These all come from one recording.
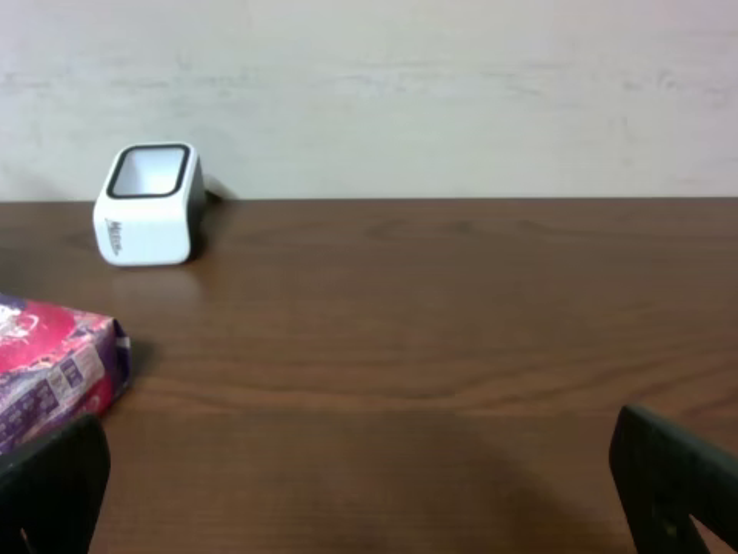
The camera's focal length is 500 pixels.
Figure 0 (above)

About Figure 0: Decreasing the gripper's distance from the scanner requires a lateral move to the left.
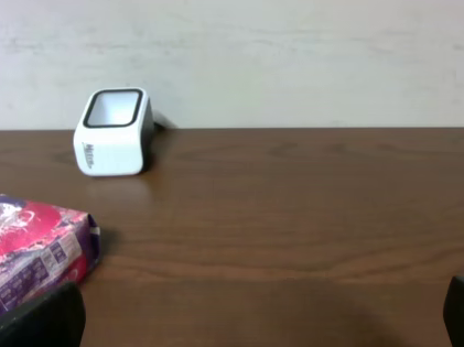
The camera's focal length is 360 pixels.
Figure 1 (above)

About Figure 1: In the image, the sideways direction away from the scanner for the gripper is right.
